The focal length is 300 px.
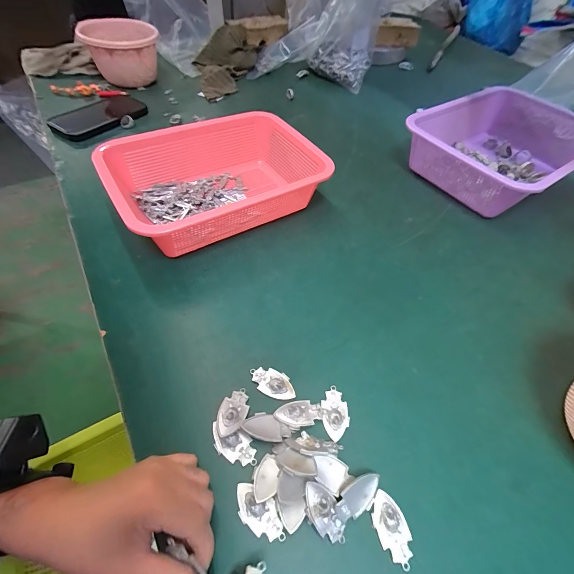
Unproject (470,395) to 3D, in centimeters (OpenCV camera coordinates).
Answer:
(18.1, 10.7, 30.1)

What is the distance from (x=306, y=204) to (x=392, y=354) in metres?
0.240

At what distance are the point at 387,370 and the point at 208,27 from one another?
89.7cm

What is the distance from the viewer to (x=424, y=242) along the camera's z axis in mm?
430

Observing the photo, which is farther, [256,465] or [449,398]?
[449,398]

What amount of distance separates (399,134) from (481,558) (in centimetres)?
65.2

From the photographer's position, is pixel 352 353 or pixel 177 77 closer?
pixel 352 353

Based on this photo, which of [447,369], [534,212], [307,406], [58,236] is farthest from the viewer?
[58,236]

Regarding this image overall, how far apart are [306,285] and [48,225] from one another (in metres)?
1.376

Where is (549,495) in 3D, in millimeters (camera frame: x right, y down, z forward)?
(218, 173, 253)

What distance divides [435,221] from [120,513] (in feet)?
1.602

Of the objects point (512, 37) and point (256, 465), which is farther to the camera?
point (512, 37)

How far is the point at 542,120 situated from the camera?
61.2 centimetres

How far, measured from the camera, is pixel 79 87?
584mm

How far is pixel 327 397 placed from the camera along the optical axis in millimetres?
289

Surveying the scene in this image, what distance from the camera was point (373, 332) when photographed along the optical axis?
33.7cm

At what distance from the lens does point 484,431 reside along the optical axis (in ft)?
0.923

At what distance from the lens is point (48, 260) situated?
3.941 ft

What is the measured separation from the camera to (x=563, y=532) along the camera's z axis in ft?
0.780

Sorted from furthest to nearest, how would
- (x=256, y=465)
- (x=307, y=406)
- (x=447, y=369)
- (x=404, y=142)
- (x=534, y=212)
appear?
(x=404, y=142), (x=534, y=212), (x=447, y=369), (x=307, y=406), (x=256, y=465)

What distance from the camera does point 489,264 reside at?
16.17 inches

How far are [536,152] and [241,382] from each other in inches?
28.85

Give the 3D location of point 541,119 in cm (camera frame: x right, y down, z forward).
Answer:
(51.2, -33.6, 61.3)
